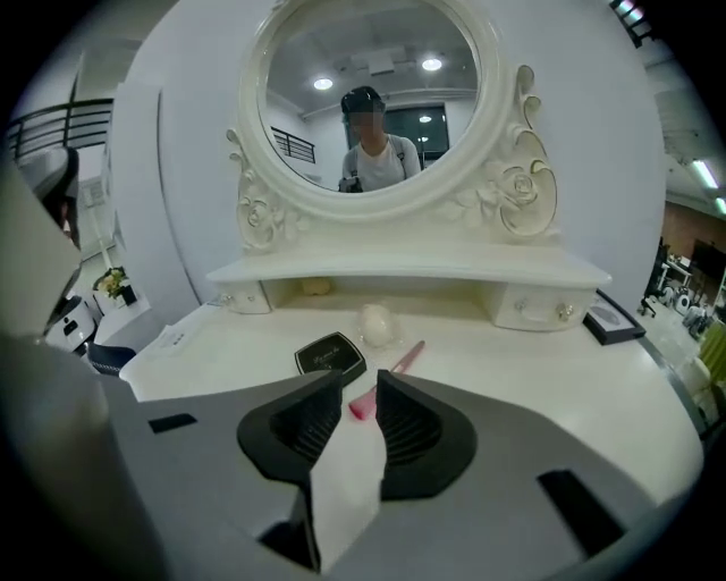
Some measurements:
How far is it from pixel (x=490, y=365) over to pixel (x=292, y=325) in inches? -> 11.3 inches
the depth at pixel (x=365, y=308) in inches? -> 9.1 inches
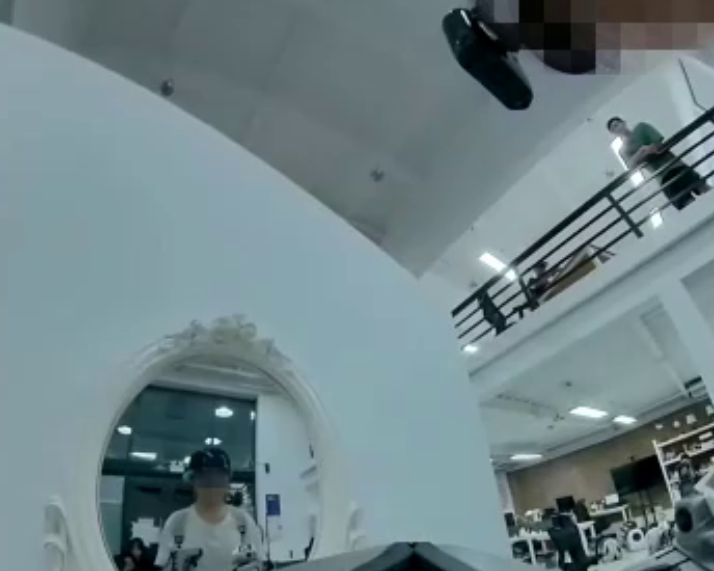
How far is it from pixel (x=175, y=347) over to pixel (x=260, y=428) in inches? -> 9.7 inches
the depth at pixel (x=115, y=383) in inches? -> 20.0 inches
